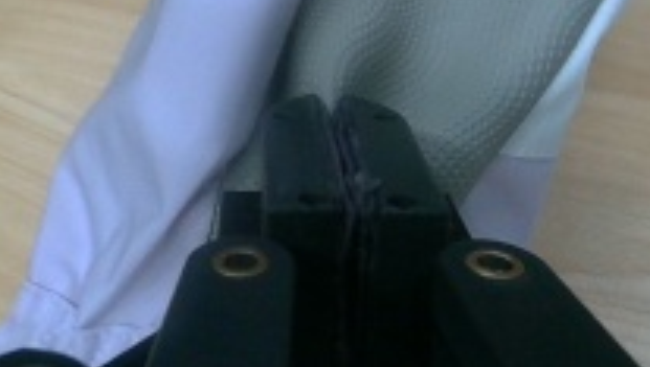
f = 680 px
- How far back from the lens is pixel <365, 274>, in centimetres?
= 8.2
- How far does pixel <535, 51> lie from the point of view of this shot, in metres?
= 0.135
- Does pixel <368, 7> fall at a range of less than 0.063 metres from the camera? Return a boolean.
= false
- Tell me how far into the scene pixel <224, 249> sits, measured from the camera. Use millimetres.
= 77
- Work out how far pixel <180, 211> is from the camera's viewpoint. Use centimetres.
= 14.5
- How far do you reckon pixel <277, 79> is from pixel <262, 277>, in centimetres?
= 8.8
